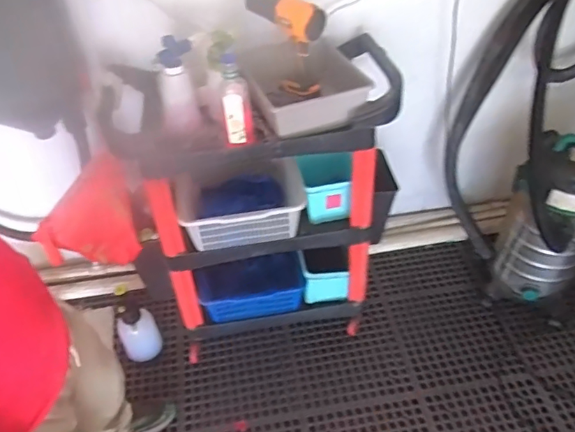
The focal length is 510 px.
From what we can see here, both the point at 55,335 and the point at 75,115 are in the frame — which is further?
the point at 75,115

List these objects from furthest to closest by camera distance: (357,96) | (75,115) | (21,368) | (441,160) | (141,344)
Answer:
(441,160) → (141,344) → (75,115) → (357,96) → (21,368)

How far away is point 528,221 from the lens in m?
1.648

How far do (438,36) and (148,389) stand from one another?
4.914 feet

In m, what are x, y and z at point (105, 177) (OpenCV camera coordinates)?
(-0.531, -0.111, 1.463)

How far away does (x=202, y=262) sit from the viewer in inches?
60.57

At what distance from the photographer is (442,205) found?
2090 mm

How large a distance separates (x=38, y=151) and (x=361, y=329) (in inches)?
49.23

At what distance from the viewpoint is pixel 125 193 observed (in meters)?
1.496

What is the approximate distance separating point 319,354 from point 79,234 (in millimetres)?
913

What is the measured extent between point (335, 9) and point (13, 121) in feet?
3.384

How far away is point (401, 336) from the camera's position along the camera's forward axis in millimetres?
1850

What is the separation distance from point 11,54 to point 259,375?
1.255m

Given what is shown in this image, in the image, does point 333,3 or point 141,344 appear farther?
point 141,344

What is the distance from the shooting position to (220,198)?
166.1 cm

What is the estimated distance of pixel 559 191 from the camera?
5.002 ft

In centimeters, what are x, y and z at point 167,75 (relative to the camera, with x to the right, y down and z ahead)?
(-31.8, -36.9, 132.5)

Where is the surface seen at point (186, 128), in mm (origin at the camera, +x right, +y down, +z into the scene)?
(-282, -245, 1408)

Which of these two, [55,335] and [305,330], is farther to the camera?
[305,330]

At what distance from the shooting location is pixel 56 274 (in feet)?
6.270

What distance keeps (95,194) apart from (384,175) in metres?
0.928

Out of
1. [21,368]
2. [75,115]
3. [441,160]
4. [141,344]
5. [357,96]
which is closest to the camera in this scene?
[21,368]

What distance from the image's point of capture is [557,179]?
1.530 m
